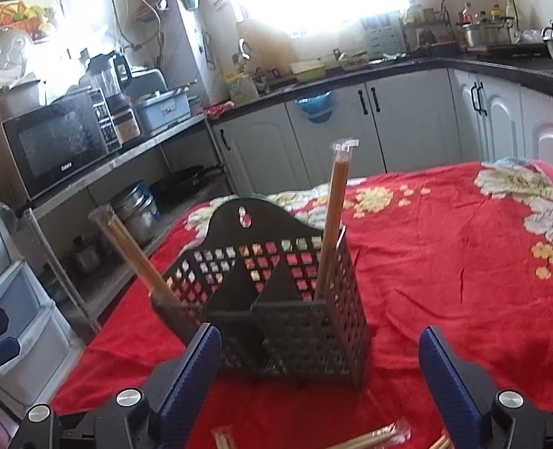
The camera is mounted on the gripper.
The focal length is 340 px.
Q1. Estimate how far pixel (x=93, y=104) lies from pixel (x=280, y=266) in the physical scene.
A: 1.14 m
B: 1.71 m
A1. A

Q2. please estimate depth for pixel (x=280, y=266)
A: 0.29 m
B: 0.13 m
A2. A

Q3. Camera distance of pixel (x=207, y=217)?
A: 0.69 m
B: 1.44 m
C: 0.33 m
D: 3.02 m
A3. A

Q4. So which is further, pixel (x=93, y=104) or pixel (x=91, y=208)?
A: pixel (x=91, y=208)
B: pixel (x=93, y=104)
A4. A

Q5. How far away does pixel (x=311, y=46) sit from the point where this was shot?
A: 1.94 m
B: 0.92 m
A5. A

